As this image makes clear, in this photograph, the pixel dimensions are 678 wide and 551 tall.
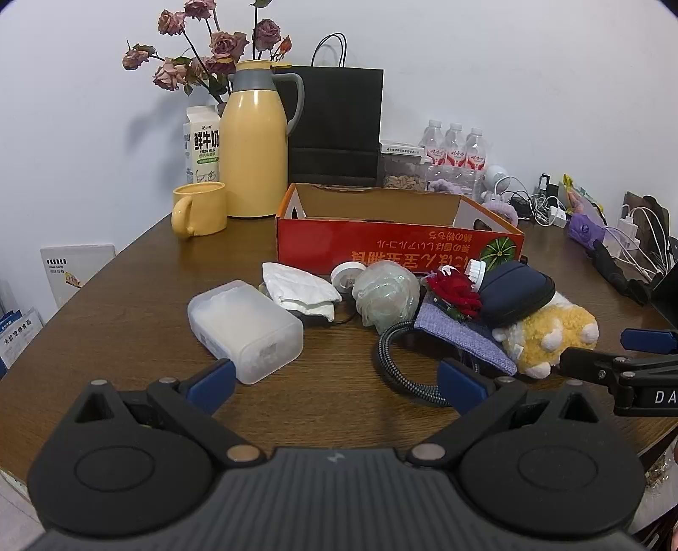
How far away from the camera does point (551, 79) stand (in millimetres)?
663

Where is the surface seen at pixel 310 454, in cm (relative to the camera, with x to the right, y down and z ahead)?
(-0.6, 3.6, 5.9)

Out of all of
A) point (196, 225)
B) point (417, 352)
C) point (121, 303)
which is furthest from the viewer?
point (196, 225)

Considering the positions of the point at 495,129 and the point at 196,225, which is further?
the point at 495,129

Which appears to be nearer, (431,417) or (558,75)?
(431,417)

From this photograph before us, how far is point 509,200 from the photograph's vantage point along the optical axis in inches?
32.10

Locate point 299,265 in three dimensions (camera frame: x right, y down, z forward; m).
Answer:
(-0.045, -0.021, 0.375)

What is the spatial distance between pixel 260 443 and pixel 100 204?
1.00 m

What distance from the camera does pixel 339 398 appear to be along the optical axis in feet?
0.72

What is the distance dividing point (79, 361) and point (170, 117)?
749mm

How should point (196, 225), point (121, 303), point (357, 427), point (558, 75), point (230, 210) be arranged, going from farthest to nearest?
point (558, 75) > point (230, 210) > point (196, 225) > point (121, 303) > point (357, 427)

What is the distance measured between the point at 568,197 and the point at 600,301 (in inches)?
24.15

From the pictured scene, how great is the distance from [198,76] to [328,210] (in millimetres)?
449

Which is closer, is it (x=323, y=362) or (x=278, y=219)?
(x=323, y=362)

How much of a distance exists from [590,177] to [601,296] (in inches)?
29.36

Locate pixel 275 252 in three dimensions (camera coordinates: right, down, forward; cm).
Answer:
(-8.8, -4.3, 44.1)

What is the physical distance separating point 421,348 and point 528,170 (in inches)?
33.66

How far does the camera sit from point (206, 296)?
0.824 ft

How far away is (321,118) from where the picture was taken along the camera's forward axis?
0.65 meters

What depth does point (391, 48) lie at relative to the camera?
64.8 cm

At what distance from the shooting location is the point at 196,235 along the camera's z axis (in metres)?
0.49

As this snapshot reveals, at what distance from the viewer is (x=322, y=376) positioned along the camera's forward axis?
0.24 m

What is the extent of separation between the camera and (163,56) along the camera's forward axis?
23.78 inches
